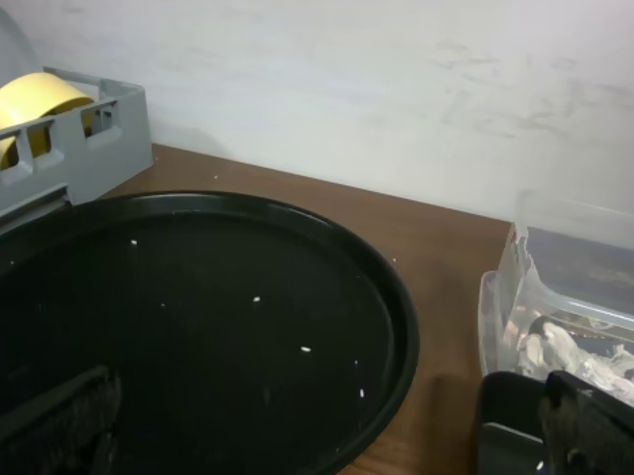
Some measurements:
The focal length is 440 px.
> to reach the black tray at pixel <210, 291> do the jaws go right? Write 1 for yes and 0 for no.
0
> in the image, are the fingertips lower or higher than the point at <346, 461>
higher
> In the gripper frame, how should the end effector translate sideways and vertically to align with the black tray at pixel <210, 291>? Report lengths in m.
left: 0.104 metres and down: 0.137 metres
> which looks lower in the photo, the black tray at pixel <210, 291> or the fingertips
the fingertips
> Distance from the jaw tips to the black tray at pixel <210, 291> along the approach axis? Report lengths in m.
0.254 metres
